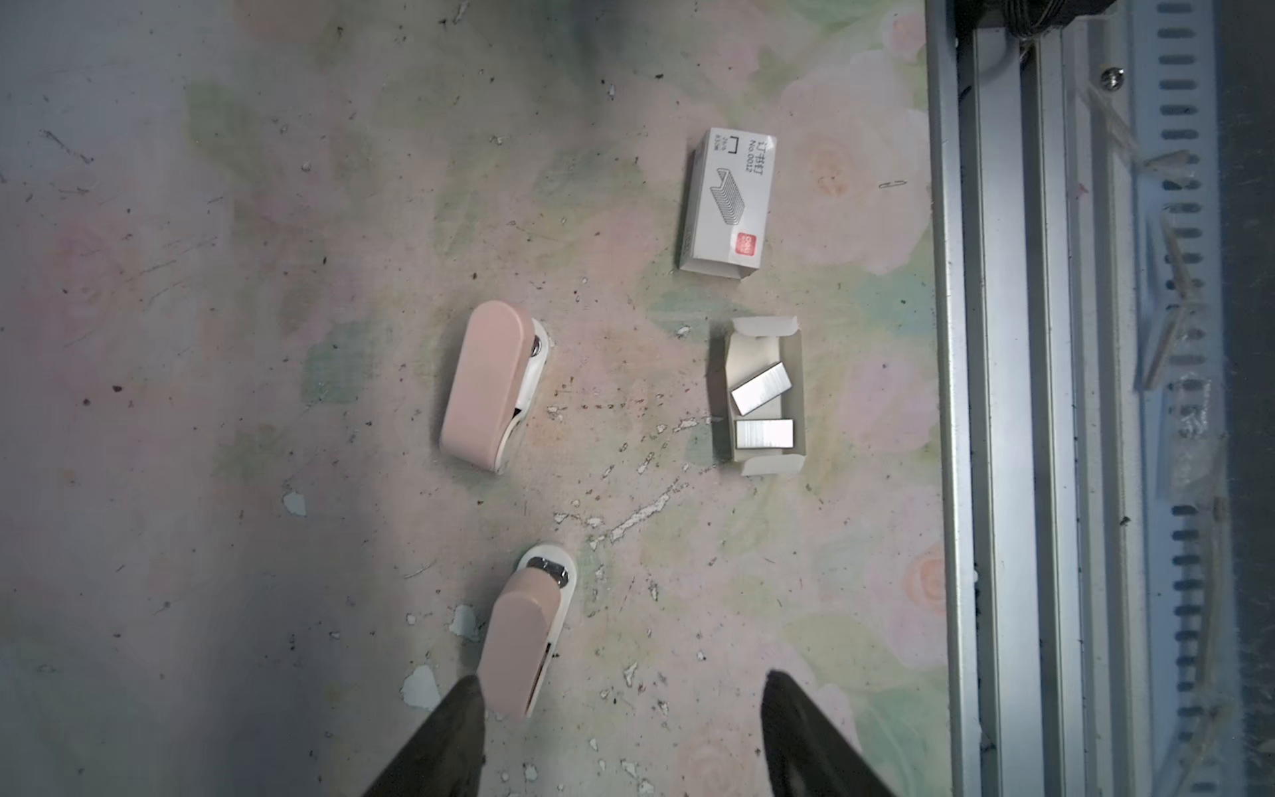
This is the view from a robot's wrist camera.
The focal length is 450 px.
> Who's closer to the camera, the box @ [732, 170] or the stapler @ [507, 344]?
stapler
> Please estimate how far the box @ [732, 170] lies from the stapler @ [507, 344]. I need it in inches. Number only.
4.8
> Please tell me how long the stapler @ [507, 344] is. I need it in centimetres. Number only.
6.0
